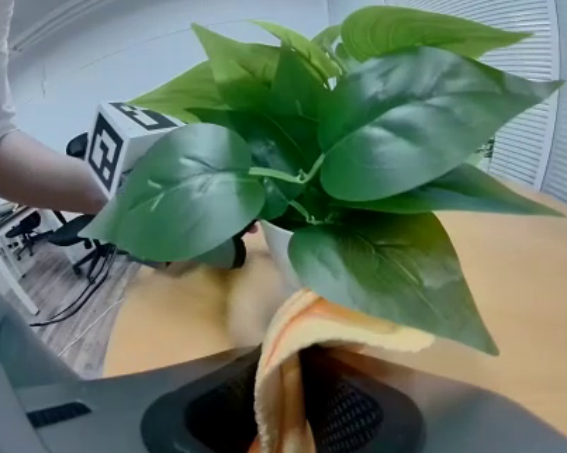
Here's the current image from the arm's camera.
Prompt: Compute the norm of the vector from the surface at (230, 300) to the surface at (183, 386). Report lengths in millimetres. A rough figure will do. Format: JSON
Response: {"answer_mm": 144}

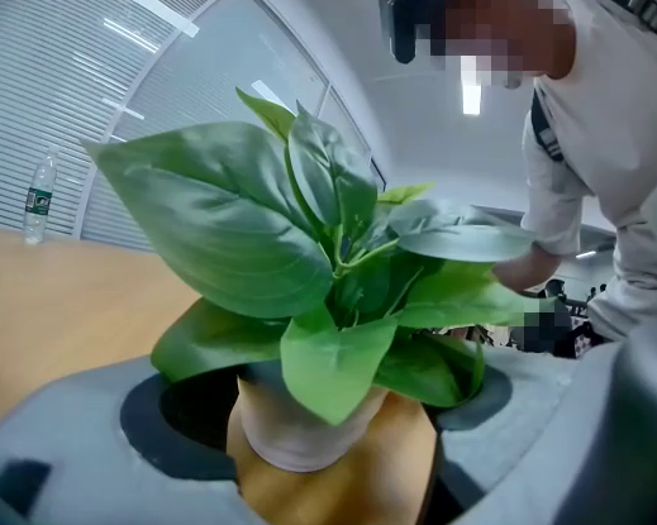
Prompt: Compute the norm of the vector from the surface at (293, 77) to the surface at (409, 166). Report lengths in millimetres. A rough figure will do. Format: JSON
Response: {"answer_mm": 2557}

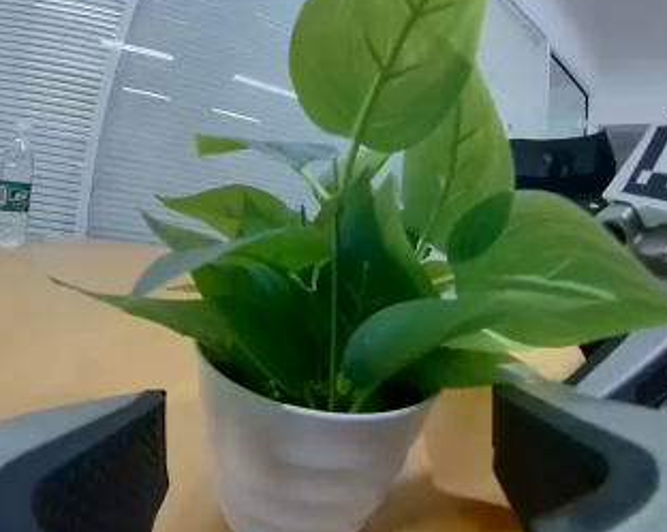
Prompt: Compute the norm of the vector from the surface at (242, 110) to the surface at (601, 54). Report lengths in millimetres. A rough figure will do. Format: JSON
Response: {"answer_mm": 3538}

